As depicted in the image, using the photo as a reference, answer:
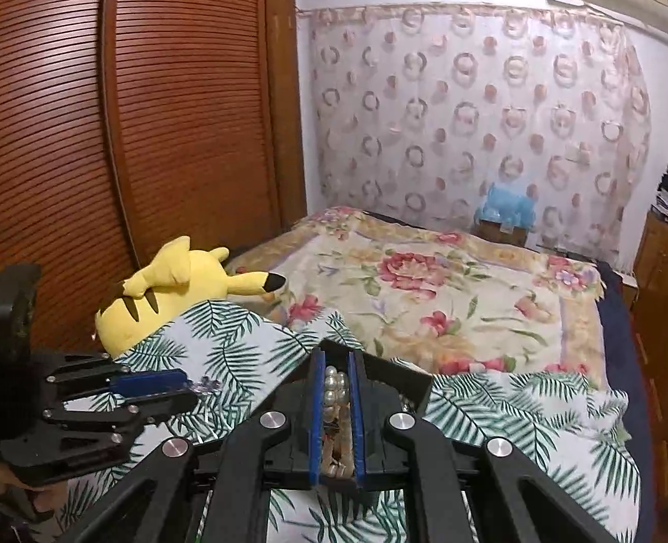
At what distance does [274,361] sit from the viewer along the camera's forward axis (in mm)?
385

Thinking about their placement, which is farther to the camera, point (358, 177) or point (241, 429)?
point (358, 177)

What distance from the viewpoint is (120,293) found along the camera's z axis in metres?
0.653

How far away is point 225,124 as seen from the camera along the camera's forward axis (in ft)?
3.554

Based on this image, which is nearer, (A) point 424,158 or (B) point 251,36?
(B) point 251,36

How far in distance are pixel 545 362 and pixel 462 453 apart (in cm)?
81.5

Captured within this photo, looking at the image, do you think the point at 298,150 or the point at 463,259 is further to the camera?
the point at 298,150

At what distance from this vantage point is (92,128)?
0.666m

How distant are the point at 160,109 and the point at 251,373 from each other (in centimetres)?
92.8

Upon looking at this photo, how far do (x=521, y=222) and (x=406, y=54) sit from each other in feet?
4.199

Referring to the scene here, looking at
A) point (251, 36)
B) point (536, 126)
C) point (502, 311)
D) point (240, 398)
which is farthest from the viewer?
point (536, 126)

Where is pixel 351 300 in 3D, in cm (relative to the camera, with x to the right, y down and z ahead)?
(5.5, 8.8, 97.3)

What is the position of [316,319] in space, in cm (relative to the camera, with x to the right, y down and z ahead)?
(-4.4, 12.2, 79.5)

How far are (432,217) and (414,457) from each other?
2.145 meters

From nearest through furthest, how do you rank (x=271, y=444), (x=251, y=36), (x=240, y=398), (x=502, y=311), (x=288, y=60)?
(x=271, y=444) < (x=240, y=398) < (x=502, y=311) < (x=251, y=36) < (x=288, y=60)

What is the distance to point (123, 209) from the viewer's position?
31.96 inches

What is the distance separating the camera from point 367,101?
1914 millimetres

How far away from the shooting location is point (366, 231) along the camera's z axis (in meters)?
1.422

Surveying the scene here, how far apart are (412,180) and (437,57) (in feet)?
2.836

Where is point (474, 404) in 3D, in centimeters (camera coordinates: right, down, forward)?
(15.5, 14.6, 29.9)

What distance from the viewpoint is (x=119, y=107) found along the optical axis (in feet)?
2.263

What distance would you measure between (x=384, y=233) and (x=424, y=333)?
26.85 inches

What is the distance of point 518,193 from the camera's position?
1.681 meters
